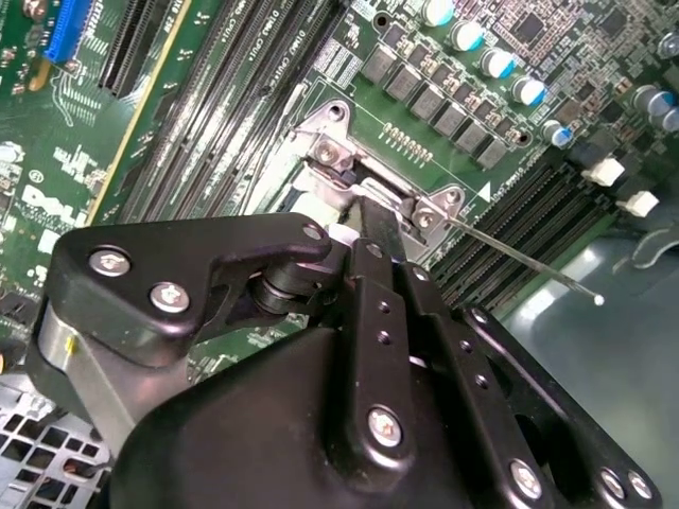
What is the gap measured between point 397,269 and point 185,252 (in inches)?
2.57

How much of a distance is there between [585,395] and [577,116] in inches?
4.00

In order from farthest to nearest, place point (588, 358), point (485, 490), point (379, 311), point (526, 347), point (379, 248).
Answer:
point (526, 347), point (588, 358), point (379, 248), point (379, 311), point (485, 490)

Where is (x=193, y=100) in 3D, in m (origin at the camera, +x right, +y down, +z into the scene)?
(-0.051, -0.053, 0.147)

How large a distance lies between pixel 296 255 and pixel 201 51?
0.275 feet

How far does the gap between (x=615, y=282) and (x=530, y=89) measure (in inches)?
3.38

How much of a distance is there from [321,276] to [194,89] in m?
0.085

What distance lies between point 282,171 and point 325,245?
0.195 ft

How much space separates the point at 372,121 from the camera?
15.3cm

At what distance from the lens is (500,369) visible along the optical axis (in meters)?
0.108

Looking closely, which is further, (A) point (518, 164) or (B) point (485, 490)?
(A) point (518, 164)

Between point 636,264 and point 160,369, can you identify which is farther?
point 636,264

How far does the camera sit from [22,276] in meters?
0.190

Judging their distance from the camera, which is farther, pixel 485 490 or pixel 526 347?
pixel 526 347

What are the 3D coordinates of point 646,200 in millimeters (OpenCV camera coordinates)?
(110, -18, 148)

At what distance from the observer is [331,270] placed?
11.3 centimetres

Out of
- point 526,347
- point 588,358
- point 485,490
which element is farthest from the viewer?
point 526,347

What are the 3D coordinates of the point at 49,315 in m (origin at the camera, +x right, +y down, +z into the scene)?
(-0.050, 0.011, 0.072)

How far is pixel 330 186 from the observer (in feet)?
0.517

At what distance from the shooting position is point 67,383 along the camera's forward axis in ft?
0.249

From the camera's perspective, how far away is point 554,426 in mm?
95

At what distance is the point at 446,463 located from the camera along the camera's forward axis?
0.071 meters

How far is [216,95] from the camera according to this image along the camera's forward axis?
0.147 metres
